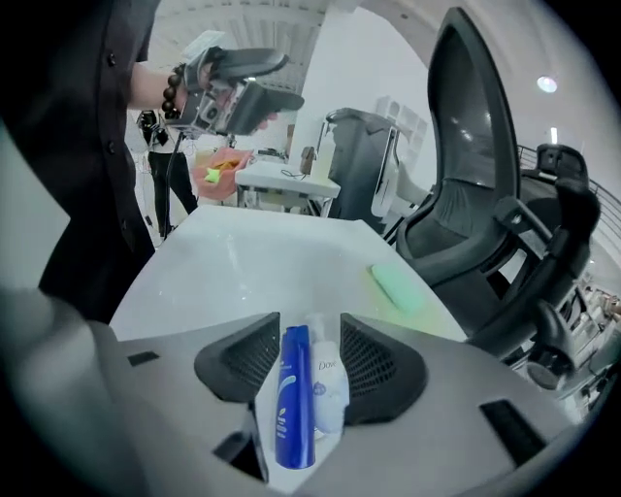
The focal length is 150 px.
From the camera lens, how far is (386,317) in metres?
0.154

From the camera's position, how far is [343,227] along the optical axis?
0.336m

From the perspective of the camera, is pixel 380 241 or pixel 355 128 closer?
pixel 380 241

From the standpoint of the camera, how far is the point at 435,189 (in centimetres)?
44.9

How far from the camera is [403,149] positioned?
98.3cm

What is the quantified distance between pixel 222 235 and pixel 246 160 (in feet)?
6.200

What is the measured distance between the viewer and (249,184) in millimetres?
577

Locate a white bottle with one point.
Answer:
(327,382)

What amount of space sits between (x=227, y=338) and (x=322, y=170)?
76.1 centimetres

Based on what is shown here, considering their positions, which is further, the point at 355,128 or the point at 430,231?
the point at 355,128

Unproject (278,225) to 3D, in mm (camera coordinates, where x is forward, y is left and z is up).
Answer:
(280, 63, 38)

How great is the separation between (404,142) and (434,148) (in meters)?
2.244

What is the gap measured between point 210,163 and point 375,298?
8.355ft

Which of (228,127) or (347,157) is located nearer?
(228,127)

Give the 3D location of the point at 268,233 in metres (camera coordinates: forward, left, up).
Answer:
(0.253, 0.076, 0.021)

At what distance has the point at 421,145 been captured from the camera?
6.525 feet

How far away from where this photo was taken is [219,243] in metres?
0.207

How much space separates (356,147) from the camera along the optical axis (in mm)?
931
